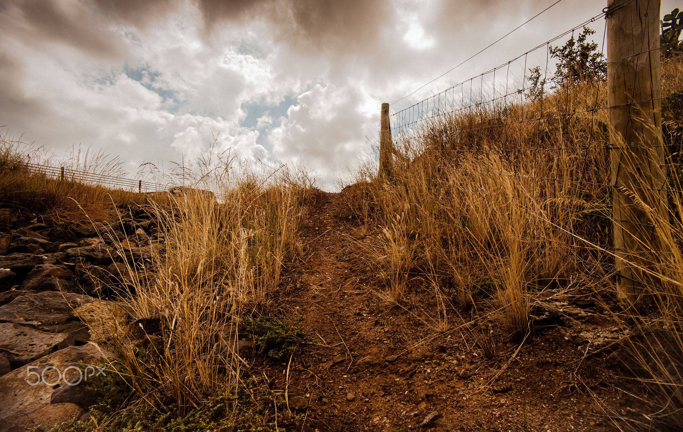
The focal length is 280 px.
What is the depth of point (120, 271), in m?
3.35
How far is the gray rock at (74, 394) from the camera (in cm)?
175.6
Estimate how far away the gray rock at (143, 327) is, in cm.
225.0
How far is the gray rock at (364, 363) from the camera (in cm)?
231.1
